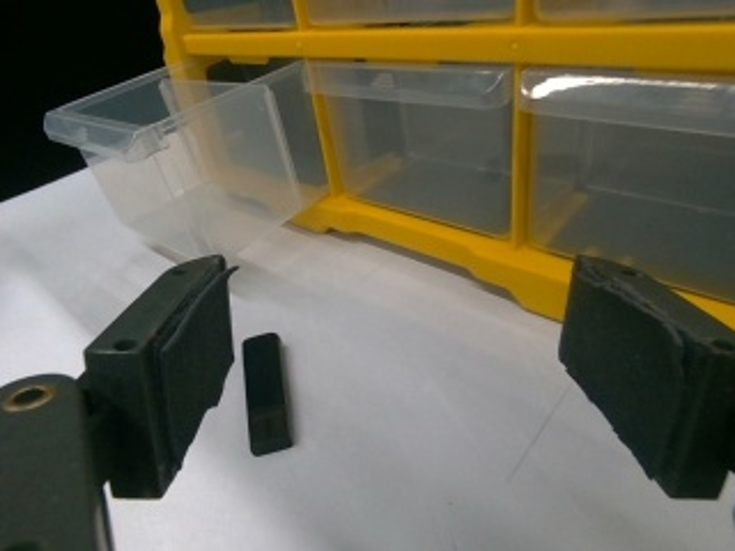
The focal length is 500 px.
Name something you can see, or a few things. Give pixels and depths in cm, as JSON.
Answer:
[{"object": "black bar", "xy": [265, 391], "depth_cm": 20.6}, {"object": "drawer", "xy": [182, 161], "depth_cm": 23.1}]

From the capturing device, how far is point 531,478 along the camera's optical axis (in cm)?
16.7

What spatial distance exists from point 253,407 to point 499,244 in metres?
0.134

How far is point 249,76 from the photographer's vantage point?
317mm

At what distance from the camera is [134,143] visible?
0.212 m

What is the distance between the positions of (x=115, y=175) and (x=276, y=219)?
0.091 metres

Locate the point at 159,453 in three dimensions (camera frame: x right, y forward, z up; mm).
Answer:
(-30, 72, -26)

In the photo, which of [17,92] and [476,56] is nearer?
[476,56]

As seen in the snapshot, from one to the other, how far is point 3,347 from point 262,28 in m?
0.231

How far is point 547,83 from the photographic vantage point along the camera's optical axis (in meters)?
0.177

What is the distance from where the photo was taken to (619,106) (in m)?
0.163

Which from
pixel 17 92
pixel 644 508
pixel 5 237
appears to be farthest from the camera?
pixel 17 92

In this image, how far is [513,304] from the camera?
0.788 ft

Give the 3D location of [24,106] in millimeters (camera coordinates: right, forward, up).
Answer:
(-473, 674, 233)

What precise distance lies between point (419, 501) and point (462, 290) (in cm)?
11.5

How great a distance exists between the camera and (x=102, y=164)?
0.279m

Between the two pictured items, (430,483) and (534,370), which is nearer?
(430,483)

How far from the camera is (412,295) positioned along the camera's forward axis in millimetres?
258
